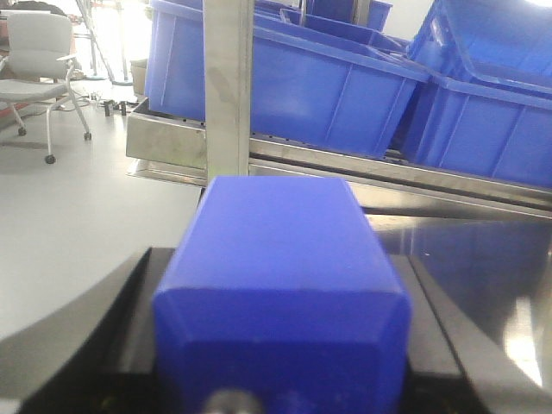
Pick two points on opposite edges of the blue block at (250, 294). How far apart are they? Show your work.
True span ~ 4.2 cm
Edges: (153, 294), (407, 294)
Apparent span = 407 - 153 = 254 px
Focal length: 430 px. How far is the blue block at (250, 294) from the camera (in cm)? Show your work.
Distance from the camera = focal length * true span / apparent span = 430 * 4.2 / 254 = 7.1 cm
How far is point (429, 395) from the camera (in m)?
0.074
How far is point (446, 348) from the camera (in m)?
0.079
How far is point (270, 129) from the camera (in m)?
0.738
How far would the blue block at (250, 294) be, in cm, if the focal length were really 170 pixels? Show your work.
Distance from the camera = focal length * true span / apparent span = 170 * 4.2 / 254 = 2.8 cm
